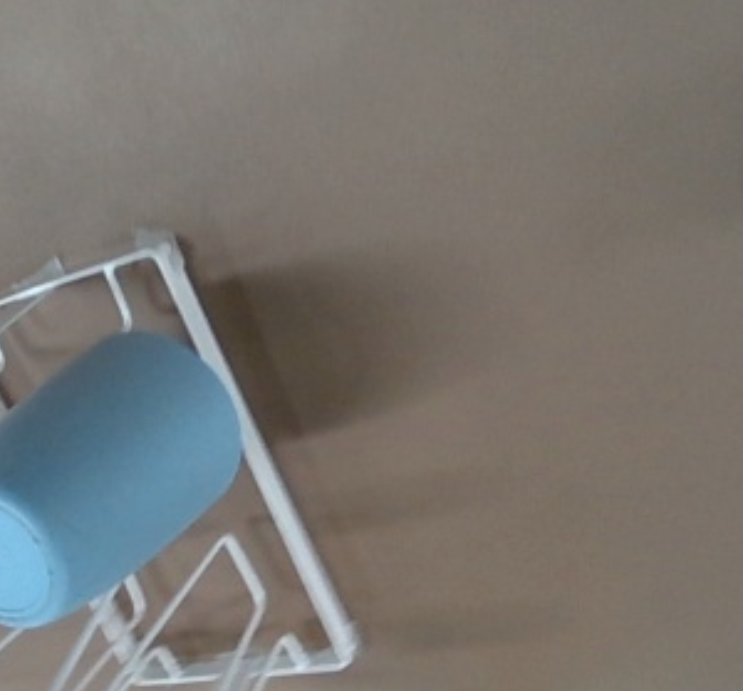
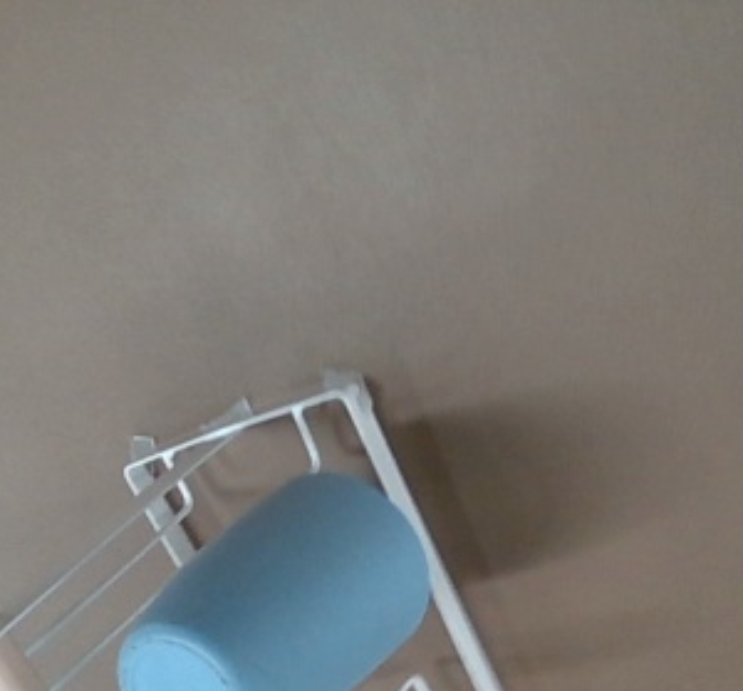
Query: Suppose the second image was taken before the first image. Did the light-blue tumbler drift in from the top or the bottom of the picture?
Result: The bottom.
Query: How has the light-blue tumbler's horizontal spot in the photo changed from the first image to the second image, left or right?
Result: Right.
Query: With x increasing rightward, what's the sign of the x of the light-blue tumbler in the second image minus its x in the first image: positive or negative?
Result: Positive.
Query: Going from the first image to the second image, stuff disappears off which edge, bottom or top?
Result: Bottom.
